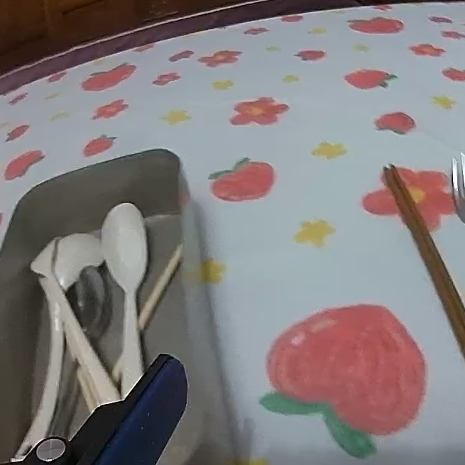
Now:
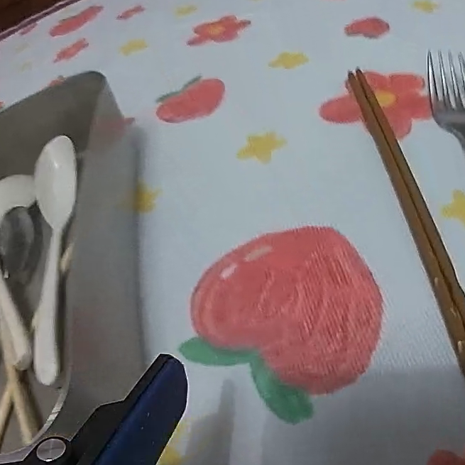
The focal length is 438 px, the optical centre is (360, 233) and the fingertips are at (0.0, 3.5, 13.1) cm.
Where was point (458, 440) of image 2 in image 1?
out of view
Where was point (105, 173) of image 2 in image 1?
[176, 245]
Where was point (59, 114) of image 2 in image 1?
[124, 183]
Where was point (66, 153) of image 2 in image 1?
[133, 221]
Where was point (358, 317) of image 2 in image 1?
[408, 377]
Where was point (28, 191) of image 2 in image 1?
[96, 251]
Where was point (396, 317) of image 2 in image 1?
[436, 377]
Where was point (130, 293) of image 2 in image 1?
[211, 353]
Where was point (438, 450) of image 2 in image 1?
out of view
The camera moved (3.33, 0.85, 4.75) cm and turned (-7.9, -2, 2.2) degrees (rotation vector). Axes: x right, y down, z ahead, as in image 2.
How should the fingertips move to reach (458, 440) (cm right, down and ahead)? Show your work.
Same point in image 1: out of view, so can't triangulate
Estimated depth ≈ 13.4 cm
Right of the camera ≈ 3.3 cm
Down from the camera ≈ 7.0 cm
Offset = (right, down, depth) - fingertips = (3.3, 7.0, 13.4) - (0.0, 3.5, 13.1) = (3.3, 3.5, 0.3) cm
Is that point where the fingertips would close? no
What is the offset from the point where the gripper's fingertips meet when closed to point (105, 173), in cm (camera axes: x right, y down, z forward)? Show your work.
Same point in image 1: (176, 245)
Lens distortion: too large to triangulate
Estimated depth ≈ 17.0 cm
Right of the camera ≈ -11.4 cm
Down from the camera ≈ -2.7 cm
Offset = (right, down, depth) - fingertips = (-11.4, -2.7, 17.0) - (0.0, 3.5, 13.1) = (-11.4, -6.2, 3.9) cm
Is that point where the fingertips would close? no
